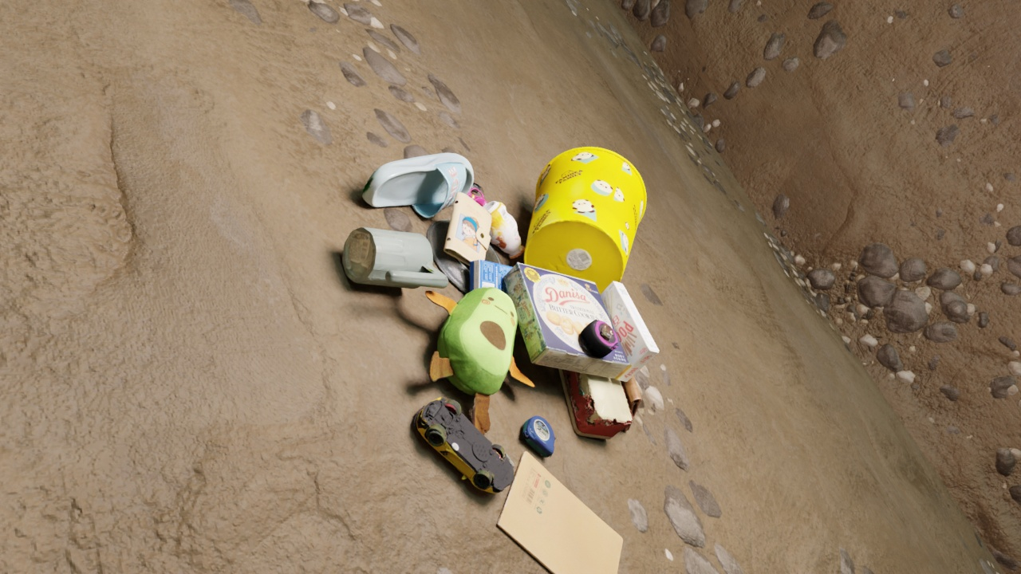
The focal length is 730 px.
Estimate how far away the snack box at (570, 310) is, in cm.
120.6
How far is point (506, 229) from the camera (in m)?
1.323
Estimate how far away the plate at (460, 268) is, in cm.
126.7
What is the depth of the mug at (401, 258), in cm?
104.0
